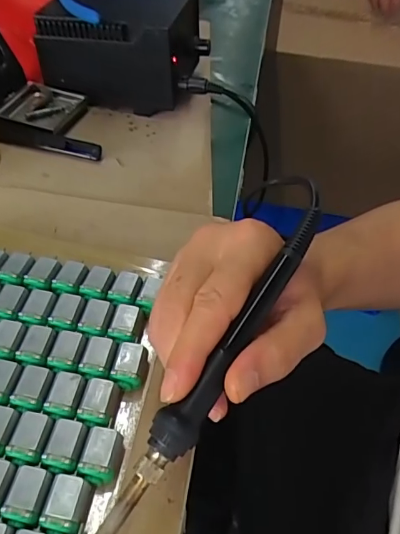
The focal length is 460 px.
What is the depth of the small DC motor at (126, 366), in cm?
27.7
